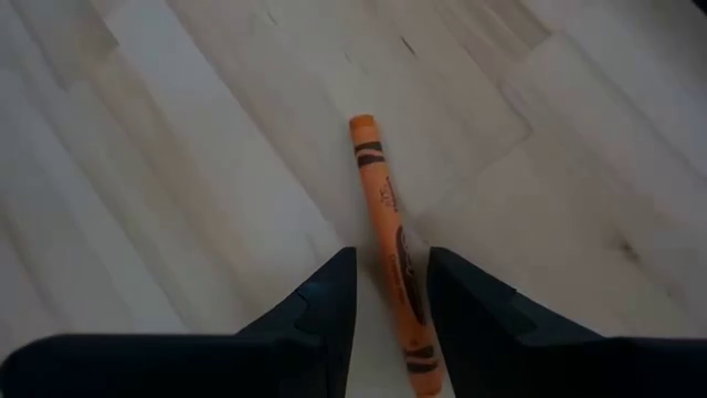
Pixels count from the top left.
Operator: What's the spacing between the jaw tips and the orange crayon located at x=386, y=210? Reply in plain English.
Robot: Straight-line range from the fingertips to the orange crayon located at x=386, y=210: 0.8 inches.
